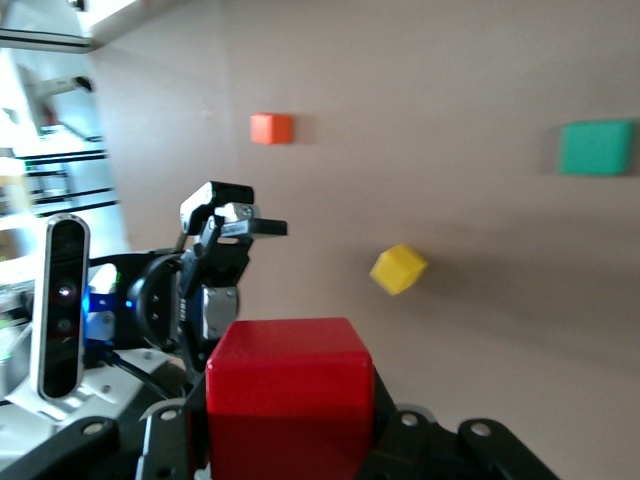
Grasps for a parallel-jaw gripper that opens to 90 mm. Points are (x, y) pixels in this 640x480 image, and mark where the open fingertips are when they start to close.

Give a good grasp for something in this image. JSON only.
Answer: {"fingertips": [[399, 295], [408, 243]]}

